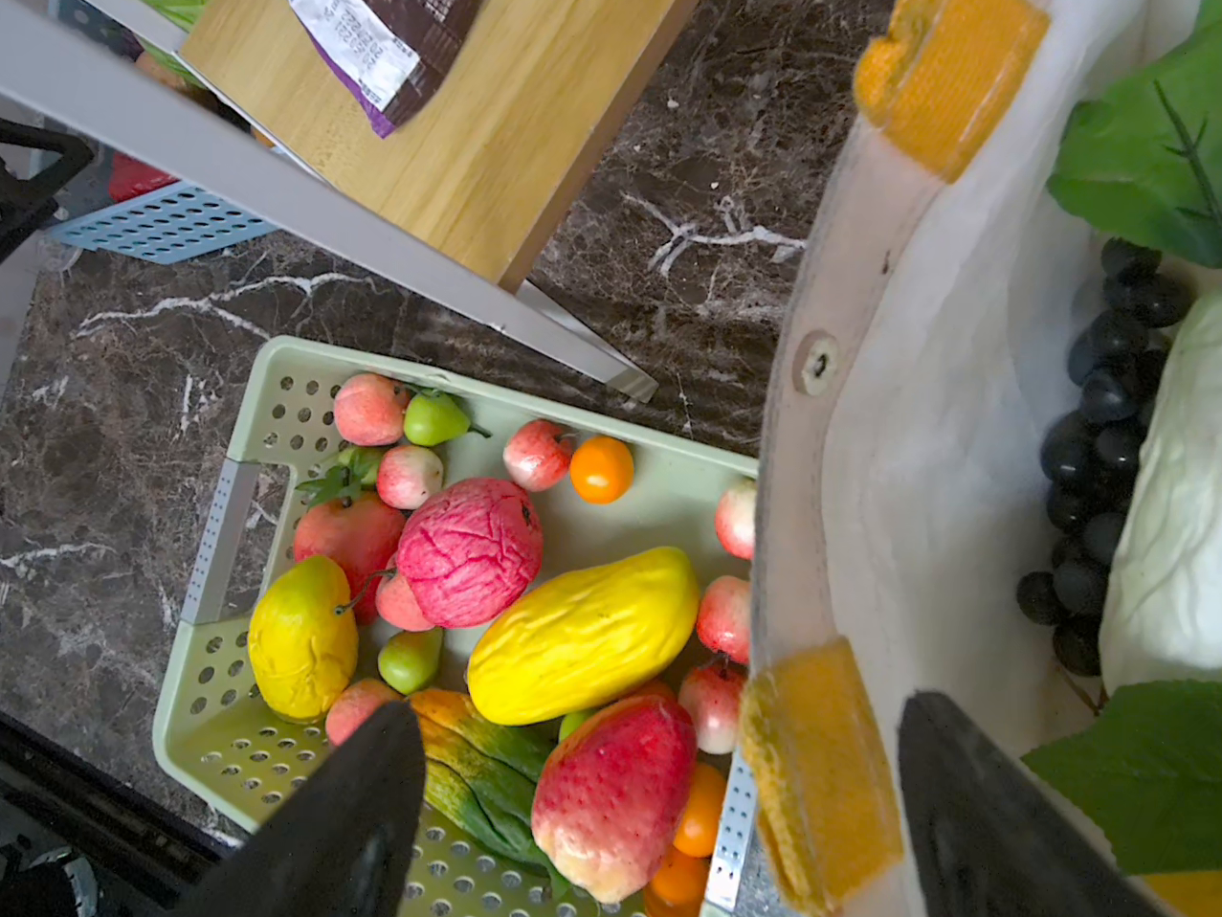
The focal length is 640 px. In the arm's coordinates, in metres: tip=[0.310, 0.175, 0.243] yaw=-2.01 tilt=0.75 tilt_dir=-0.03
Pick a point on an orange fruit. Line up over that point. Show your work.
Orange fruit: at (699, 827)
Spot straight below the gripper: (824, 578)
Gap right in the picture ≈ -0.053 m
Gap up in the picture ≈ -0.092 m
Picture right, in the arm's axes = (cos(yaw), sin(yaw)) = (cos(-2.01), sin(-2.01)) = (-0.425, -0.905)
Picture up, in the arm's axes = (-sin(yaw), cos(yaw)) = (0.905, -0.425)
Move = gap right × picture right + gap up × picture up = -0.053 × (-0.425, -0.905) + (-0.092) × (0.905, -0.425) = (-0.061, 0.087) m
New position = tip + move = (0.310, 0.175) + (-0.061, 0.087) = (0.249, 0.262) m
Distance to move = √((-0.061)² + 0.087²) = 0.106 m
Lined up to begin with (within 0.02 m)? 0.106 ≥ 0.02, so no
